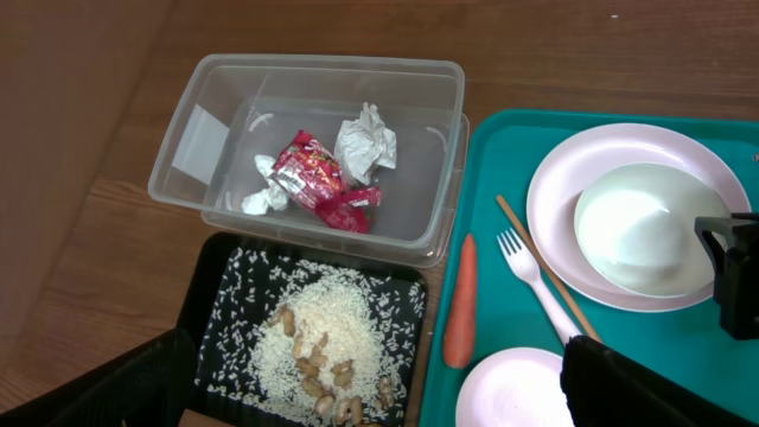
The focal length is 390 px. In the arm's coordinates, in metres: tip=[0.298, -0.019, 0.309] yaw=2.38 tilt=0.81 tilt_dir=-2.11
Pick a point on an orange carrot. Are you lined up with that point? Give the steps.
Orange carrot: at (459, 337)
Spot straight below the gripper: (448, 348)
Gap right in the image ≈ 0.011 m
Gap up in the image ≈ 0.010 m
Image right, in the arm's axes = (cos(yaw), sin(yaw)) = (cos(2.38), sin(2.38)) = (-0.724, 0.690)
Image up, in the arm's axes = (-sin(yaw), cos(yaw)) = (-0.690, -0.724)
Move = gap right × image right + gap up × image up = 0.011 × (-0.724, 0.690) + 0.010 × (-0.690, -0.724) = (-0.015, 0.000) m
Goal = tip + move = (0.298, -0.019) + (-0.015, 0.000) = (0.283, -0.019) m
Length of the move = √((-0.015)² + 0.000²) = 0.015 m
Lined up (within 0.02 m)? 0.015 < 0.02, so yes
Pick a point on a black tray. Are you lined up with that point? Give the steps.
Black tray: at (209, 403)
Spot straight below the gripper: (448, 348)
Gap right in the image ≈ -0.267 m
Gap up in the image ≈ -0.062 m
Image right, in the arm's axes = (cos(yaw), sin(yaw)) = (cos(2.38), sin(2.38)) = (-0.724, 0.690)
Image up, in the arm's axes = (-sin(yaw), cos(yaw)) = (-0.690, -0.724)
Move = gap right × image right + gap up × image up = -0.267 × (-0.724, 0.690) + (-0.062) × (-0.690, -0.724) = (0.236, -0.139) m
Goal = tip + move = (0.298, -0.019) + (0.236, -0.139) = (0.534, -0.158) m
Length of the move = √(0.236² + (-0.139)²) = 0.274 m
Lined up (within 0.02 m)? 0.274 ≥ 0.02, so no
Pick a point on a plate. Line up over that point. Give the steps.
Plate: at (612, 146)
Spot straight below the gripper: (448, 348)
Gap right in the image ≈ 0.175 m
Gap up in the image ≈ 0.199 m
Image right, in the arm's axes = (cos(yaw), sin(yaw)) = (cos(2.38), sin(2.38)) = (-0.724, 0.690)
Image up, in the arm's axes = (-sin(yaw), cos(yaw)) = (-0.690, -0.724)
Move = gap right × image right + gap up × image up = 0.175 × (-0.724, 0.690) + 0.199 × (-0.690, -0.724) = (-0.264, -0.023) m
Goal = tip + move = (0.298, -0.019) + (-0.264, -0.023) = (0.034, -0.042) m
Length of the move = √((-0.264)² + (-0.023)²) = 0.265 m
Lined up already (within 0.02 m)? 0.265 ≥ 0.02, so no
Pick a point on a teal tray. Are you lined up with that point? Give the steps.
Teal tray: at (676, 342)
Spot straight below the gripper: (448, 348)
Gap right in the image ≈ 0.199 m
Gap up in the image ≈ 0.007 m
Image right, in the arm's axes = (cos(yaw), sin(yaw)) = (cos(2.38), sin(2.38)) = (-0.724, 0.690)
Image up, in the arm's axes = (-sin(yaw), cos(yaw)) = (-0.690, -0.724)
Move = gap right × image right + gap up × image up = 0.199 × (-0.724, 0.690) + 0.007 × (-0.690, -0.724) = (-0.149, 0.132) m
Goal = tip + move = (0.298, -0.019) + (-0.149, 0.132) = (0.149, 0.113) m
Length of the move = √((-0.149)² + 0.132²) = 0.199 m
Lined up (within 0.02 m)? 0.199 ≥ 0.02, so no
